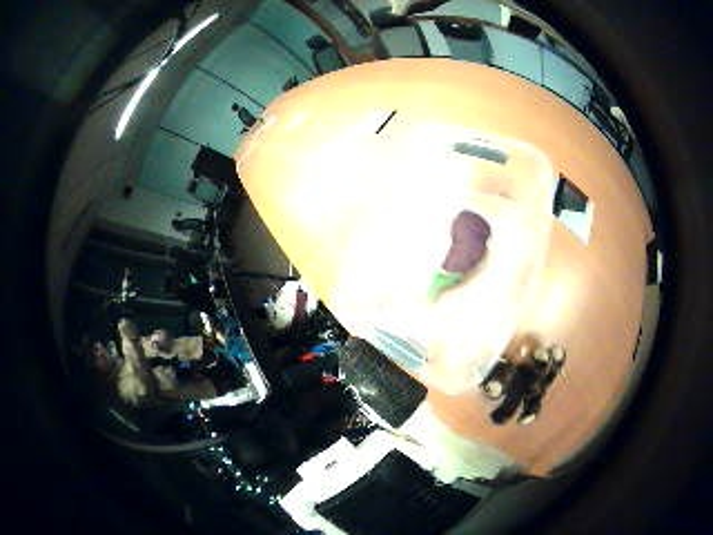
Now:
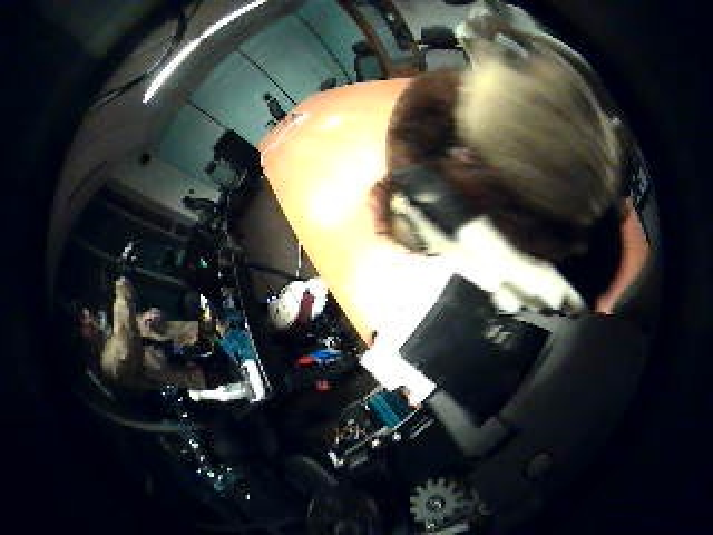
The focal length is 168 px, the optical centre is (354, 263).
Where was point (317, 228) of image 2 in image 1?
[291, 227]
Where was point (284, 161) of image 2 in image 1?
[258, 169]
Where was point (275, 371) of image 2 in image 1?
[273, 369]
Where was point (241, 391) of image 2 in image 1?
[248, 393]
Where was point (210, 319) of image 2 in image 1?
[211, 332]
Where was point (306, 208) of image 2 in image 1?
[280, 210]
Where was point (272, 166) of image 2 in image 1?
[248, 175]
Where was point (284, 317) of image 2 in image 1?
[282, 318]
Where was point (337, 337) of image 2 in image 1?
[335, 329]
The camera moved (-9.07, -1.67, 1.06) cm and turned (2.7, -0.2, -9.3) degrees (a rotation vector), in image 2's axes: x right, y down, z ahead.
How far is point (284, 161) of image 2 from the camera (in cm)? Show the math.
In image 1: (258, 169)
Lens distortion: too large to triangulate
Estimated depth ≈ 117.1 cm
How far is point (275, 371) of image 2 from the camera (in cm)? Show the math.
In image 1: (273, 369)
Lens distortion: too large to triangulate
Estimated depth ≈ 55.0 cm
